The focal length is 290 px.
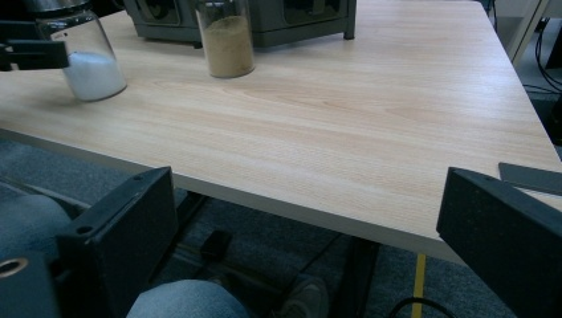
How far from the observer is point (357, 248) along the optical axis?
0.823 meters

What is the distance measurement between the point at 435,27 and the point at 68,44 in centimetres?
51.2

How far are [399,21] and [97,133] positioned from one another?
49.9 centimetres

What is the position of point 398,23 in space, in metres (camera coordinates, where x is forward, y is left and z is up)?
(0.501, -0.206, 0.237)

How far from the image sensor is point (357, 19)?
54.2cm

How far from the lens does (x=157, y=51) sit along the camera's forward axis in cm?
47.3

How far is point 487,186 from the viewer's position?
0.079 metres

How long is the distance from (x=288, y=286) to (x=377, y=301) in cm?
22.9

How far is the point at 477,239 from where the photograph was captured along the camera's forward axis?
0.265 ft

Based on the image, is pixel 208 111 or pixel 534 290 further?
pixel 208 111

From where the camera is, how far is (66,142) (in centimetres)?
27.3

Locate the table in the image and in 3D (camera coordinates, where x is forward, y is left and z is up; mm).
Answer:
[371, 133], at (249, -79, 22)

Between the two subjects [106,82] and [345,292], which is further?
[345,292]

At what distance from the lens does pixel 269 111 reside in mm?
291

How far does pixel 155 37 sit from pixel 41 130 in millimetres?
284

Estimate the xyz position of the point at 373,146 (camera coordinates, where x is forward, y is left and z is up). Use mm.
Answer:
(235, -75, 10)

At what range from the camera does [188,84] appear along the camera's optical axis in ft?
1.178

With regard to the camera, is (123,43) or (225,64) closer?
(225,64)
